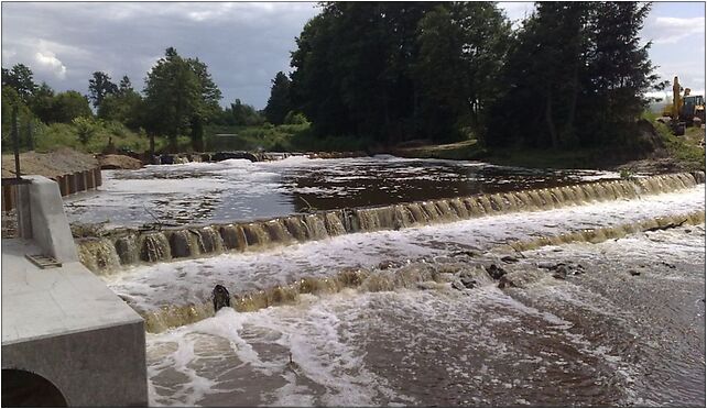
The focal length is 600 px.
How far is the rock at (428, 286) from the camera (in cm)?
956.2
